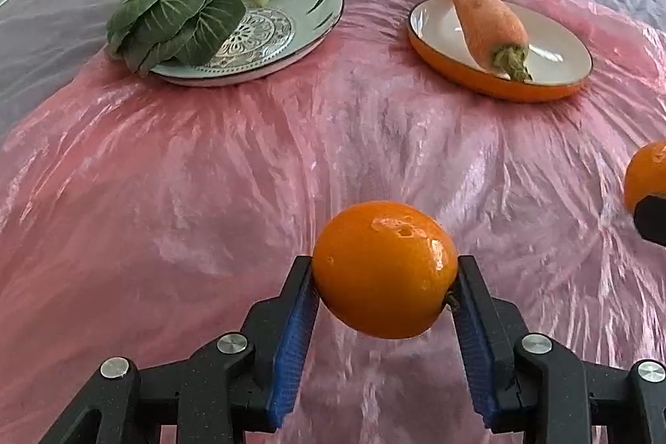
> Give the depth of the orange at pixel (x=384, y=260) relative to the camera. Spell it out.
Ninety-eight millimetres
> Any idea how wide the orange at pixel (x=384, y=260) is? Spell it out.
Thirty-seven millimetres
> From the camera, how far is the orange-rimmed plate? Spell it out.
Three hundred twenty-six millimetres
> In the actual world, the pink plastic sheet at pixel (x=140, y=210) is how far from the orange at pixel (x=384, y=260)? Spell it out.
One hundred thirty-eight millimetres
